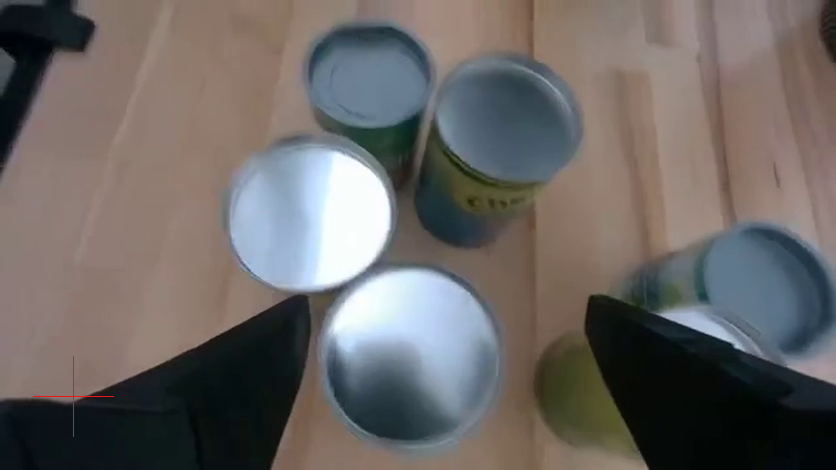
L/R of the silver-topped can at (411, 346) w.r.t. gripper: Left
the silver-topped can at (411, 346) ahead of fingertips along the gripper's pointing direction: 31 millimeters
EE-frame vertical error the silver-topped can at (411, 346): 33 millimeters down
